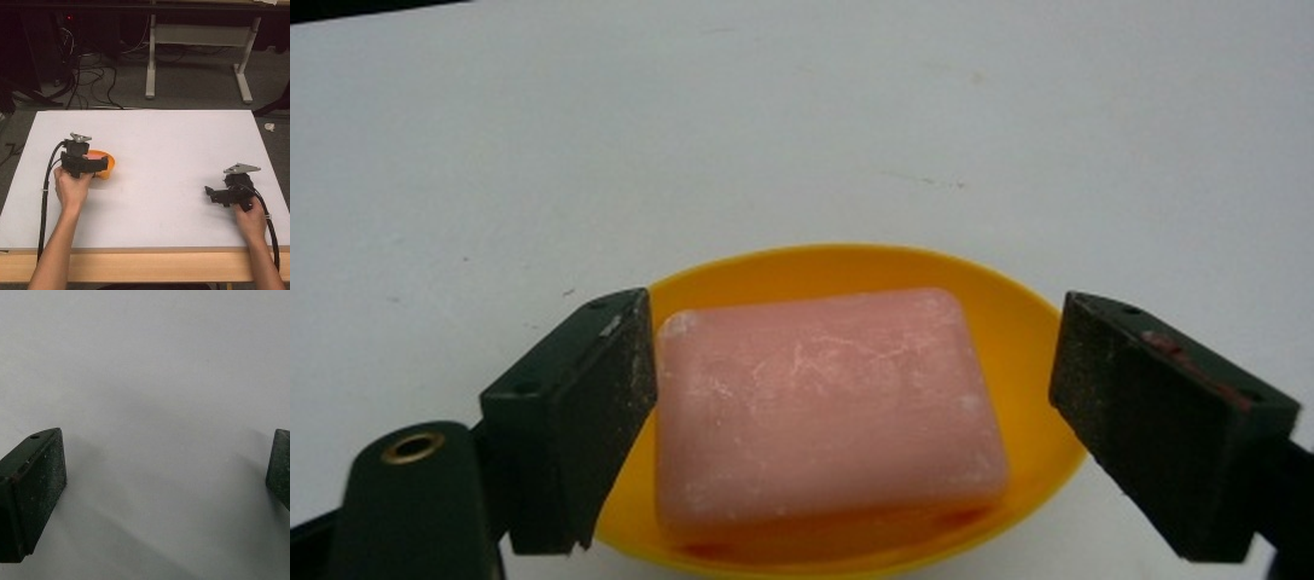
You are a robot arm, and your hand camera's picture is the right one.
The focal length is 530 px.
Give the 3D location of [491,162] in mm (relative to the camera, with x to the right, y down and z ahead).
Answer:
(-131, -54, 220)

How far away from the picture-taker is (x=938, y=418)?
114 millimetres

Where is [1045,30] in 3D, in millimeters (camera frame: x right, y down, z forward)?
(125, -134, 268)

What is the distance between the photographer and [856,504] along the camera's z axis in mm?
108

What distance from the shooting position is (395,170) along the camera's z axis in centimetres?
21.7

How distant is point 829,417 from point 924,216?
119 mm

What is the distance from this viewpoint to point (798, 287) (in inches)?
5.42

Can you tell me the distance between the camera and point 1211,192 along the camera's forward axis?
8.67 inches

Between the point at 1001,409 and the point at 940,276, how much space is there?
3.7 centimetres

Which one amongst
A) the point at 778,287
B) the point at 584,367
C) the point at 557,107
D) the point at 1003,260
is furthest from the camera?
the point at 557,107

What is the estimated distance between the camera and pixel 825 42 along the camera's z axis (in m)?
0.259

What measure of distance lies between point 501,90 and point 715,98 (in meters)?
0.100

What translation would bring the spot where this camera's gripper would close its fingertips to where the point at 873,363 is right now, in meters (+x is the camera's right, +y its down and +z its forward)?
(0.007, 0.009, 0.007)

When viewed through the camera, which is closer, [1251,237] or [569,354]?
[569,354]

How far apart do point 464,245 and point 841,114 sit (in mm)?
163

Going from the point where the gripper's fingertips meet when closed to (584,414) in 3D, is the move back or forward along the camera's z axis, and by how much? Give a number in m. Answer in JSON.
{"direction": "back", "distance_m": 0.043}

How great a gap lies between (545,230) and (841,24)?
0.175 meters

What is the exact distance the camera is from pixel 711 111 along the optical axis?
0.771ft

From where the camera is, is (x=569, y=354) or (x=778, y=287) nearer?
(x=569, y=354)

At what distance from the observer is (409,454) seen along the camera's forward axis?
61 mm

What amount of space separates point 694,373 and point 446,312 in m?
0.124

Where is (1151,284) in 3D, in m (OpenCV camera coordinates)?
(0.132, -0.002, 0.198)

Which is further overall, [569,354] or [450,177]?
[450,177]

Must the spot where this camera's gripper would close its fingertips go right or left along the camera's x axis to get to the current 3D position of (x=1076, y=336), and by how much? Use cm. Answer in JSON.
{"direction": "right", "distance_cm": 3.7}

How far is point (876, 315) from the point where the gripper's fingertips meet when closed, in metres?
0.015

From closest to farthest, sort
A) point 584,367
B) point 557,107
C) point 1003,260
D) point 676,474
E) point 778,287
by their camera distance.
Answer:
point 584,367, point 676,474, point 778,287, point 1003,260, point 557,107

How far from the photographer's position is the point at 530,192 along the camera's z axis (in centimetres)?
21.3
